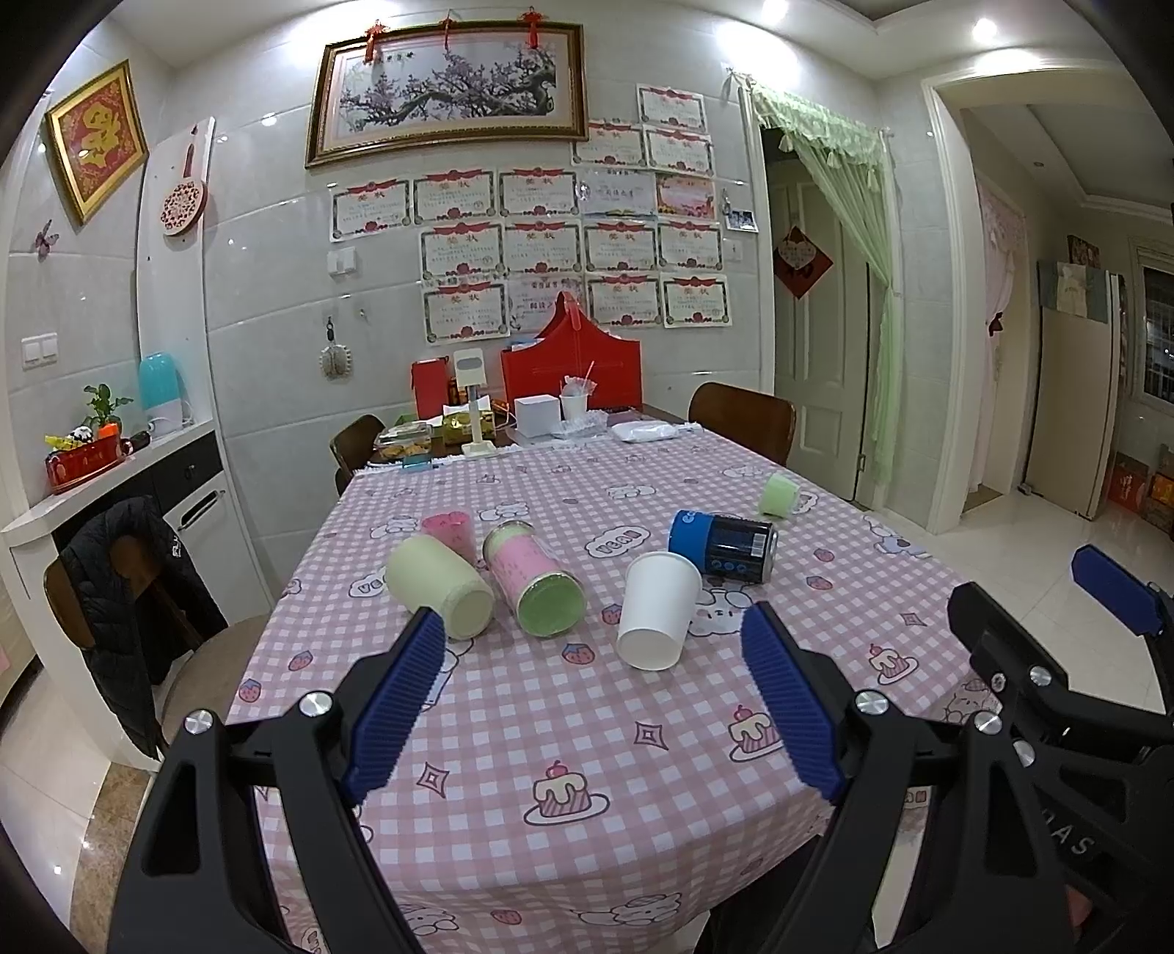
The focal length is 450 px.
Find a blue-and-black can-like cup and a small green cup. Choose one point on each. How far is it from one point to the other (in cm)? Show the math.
Blue-and-black can-like cup: at (723, 545), depth ≈ 45.2 cm
Small green cup: at (778, 496), depth ≈ 58.4 cm
Offset in the image plane ≈ 13.0 cm
Depth offset = 58.4 - 45.2 = 13.2 cm
Distance = √(offset in the image plane² + depth offset²) = √(13.0² + 13.2²) = 18.5 cm
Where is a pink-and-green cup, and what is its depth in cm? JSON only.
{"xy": [534, 577], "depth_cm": 38.7}
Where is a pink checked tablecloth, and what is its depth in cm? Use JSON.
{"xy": [558, 720], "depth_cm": 31.1}
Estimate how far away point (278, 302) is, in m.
1.134
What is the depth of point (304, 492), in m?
1.366
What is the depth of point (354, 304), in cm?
122.4
